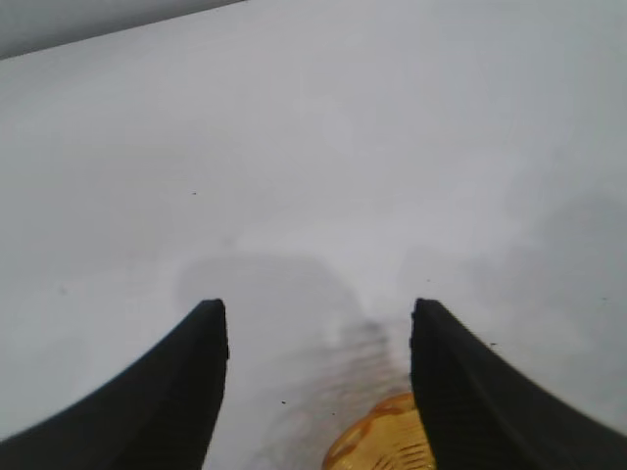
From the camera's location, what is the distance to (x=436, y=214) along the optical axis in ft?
0.889

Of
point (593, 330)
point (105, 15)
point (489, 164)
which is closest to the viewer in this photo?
point (593, 330)

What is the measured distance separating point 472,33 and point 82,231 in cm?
25.0

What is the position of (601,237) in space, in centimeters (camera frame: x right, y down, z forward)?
(14.5, 0.8, 26.4)

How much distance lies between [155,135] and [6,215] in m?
0.093

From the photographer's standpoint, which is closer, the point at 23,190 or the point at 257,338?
the point at 257,338

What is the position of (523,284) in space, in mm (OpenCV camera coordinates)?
(104, 32, 260)

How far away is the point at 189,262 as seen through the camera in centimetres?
27.0

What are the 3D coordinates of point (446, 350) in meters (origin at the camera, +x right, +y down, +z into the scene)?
(0.024, 0.024, 0.096)

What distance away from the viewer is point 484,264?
0.863 feet

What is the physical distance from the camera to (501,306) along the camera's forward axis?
0.845 feet

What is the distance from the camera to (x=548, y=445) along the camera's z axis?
0.066m

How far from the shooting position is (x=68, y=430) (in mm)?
69

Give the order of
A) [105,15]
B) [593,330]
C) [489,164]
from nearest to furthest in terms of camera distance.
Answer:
[593,330] < [489,164] < [105,15]

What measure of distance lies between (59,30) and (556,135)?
33.3 cm

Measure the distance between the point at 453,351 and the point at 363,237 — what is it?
175mm

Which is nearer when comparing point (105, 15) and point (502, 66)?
point (502, 66)

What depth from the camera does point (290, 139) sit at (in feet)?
0.943

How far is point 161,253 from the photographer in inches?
10.74

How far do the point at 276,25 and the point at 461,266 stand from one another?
0.594ft

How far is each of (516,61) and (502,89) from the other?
0.022 metres

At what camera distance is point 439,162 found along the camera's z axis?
0.913 feet
